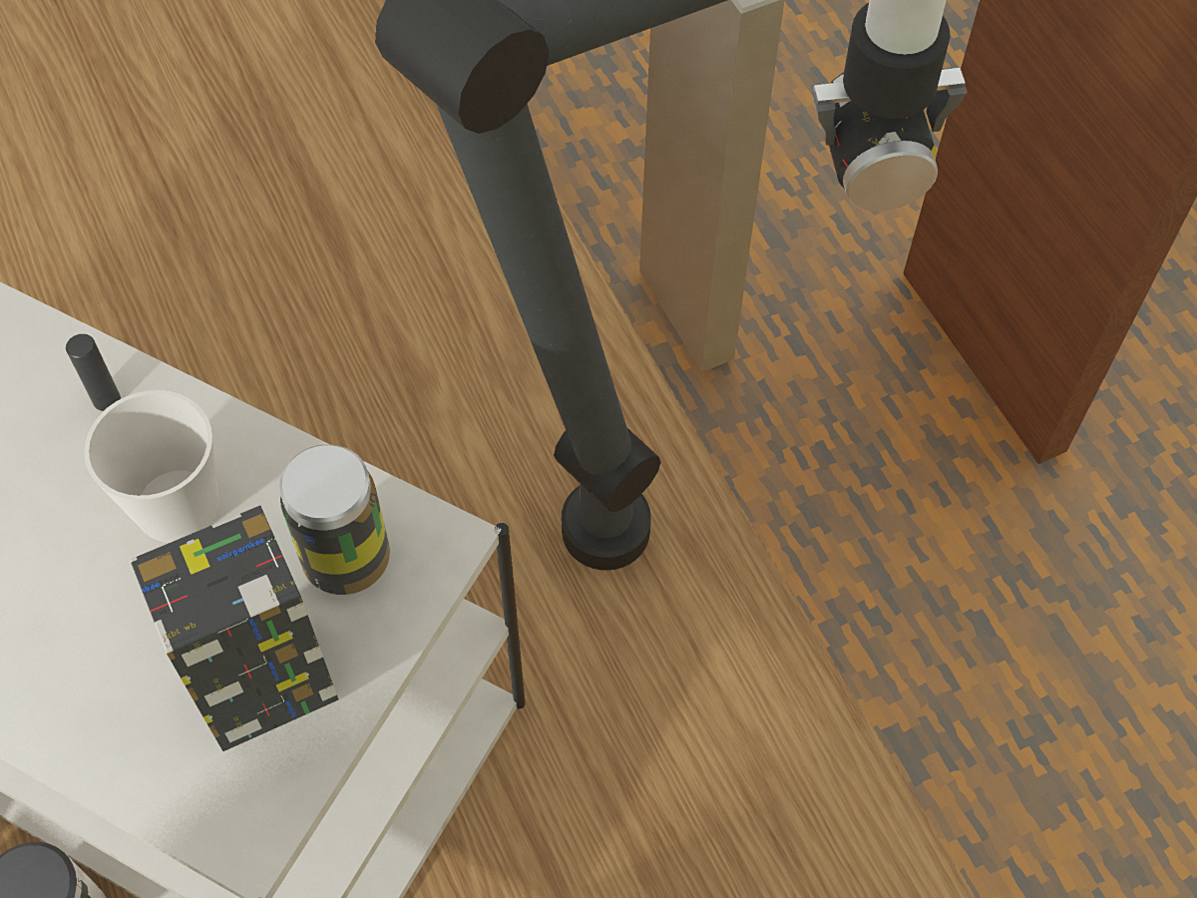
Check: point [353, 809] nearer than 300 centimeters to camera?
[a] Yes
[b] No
[a] Yes
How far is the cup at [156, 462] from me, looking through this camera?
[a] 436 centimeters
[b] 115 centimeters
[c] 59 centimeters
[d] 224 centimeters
[b] 115 centimeters
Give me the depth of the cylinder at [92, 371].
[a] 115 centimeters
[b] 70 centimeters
[a] 115 centimeters
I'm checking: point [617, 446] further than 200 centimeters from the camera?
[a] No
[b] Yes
[a] No
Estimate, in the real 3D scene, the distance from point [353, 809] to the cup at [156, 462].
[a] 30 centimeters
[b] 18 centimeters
[a] 30 centimeters
